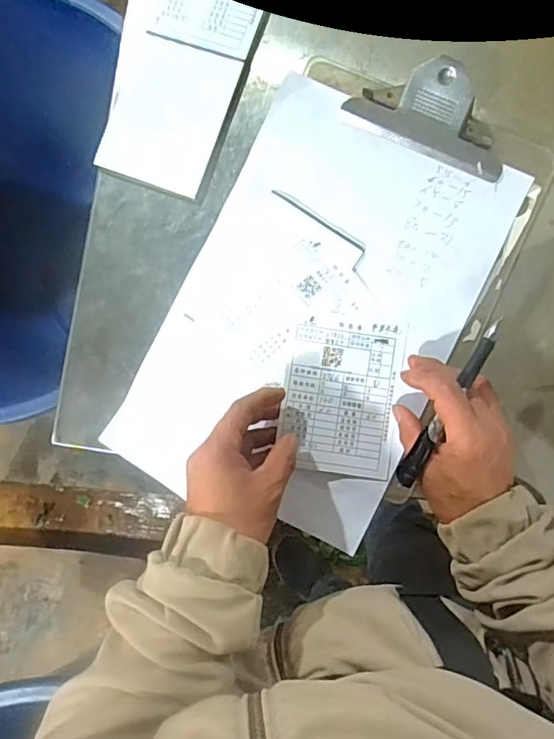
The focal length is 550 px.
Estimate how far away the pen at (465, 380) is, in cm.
39.6
